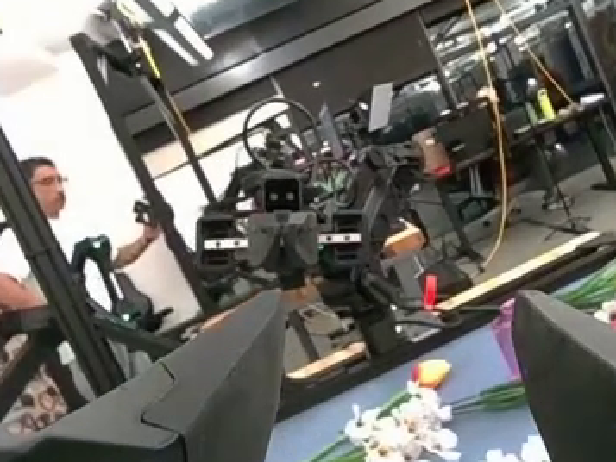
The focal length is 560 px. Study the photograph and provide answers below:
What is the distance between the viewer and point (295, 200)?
0.65 m

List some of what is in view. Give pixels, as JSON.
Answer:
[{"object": "person", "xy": [12, 266]}]

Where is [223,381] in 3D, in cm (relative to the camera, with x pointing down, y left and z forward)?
(1.8, 1.0, 7.0)

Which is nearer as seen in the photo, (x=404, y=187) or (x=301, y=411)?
(x=301, y=411)

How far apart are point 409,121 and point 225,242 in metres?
4.29

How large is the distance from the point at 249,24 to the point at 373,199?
4247 mm

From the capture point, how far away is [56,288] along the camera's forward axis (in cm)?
75.7

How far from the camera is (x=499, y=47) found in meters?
4.59

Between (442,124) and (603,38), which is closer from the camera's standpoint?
(442,124)

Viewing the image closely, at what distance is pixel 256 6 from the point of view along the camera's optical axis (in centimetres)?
449.3

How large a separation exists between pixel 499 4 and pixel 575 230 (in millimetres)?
2110

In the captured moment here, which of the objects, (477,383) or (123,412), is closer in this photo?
(123,412)

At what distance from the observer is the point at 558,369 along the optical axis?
86mm

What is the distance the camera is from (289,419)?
756 millimetres

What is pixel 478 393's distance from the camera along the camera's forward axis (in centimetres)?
54.8

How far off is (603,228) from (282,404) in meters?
3.30

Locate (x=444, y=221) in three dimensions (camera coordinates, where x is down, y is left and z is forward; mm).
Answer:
(-79, -1121, 4481)

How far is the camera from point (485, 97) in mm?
3939
